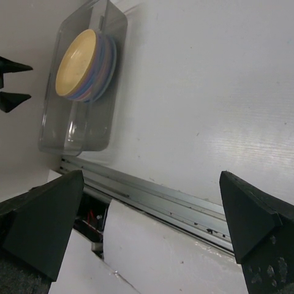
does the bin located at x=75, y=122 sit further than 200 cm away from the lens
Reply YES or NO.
NO.
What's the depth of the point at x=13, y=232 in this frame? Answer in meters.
0.082 m.
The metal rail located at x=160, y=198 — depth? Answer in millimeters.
473 mm.
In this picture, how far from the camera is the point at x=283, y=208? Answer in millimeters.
84 mm.
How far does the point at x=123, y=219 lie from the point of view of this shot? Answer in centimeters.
53.0 cm.
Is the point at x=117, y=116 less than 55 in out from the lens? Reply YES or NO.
YES.
